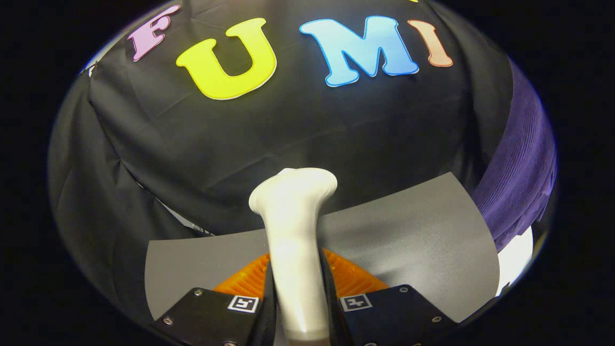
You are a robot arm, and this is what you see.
[request] Which is farther away in this picture, point [402, 98] or the garment steamer at pixel [294, 238]?
(A) the garment steamer at pixel [294, 238]
(B) point [402, 98]
[reply] (B)
[request] Hey, which is nearer the camera, point [229, 76] or point [282, 233]?
(A) point [282, 233]
(B) point [229, 76]
[reply] (A)
[request] Now determine: point [183, 135] or point [187, 81], which is farther from the camera?
(A) point [187, 81]
(B) point [183, 135]
[reply] (B)
[request] Depth of point [347, 265] from the viewer?
(A) 25 mm
(B) 223 mm
(C) 52 mm
(D) 107 mm
[reply] (D)
[request] From this vantage point, how far off is point [181, 290]?
(A) 145 mm
(B) 285 mm
(C) 74 mm
[reply] (A)
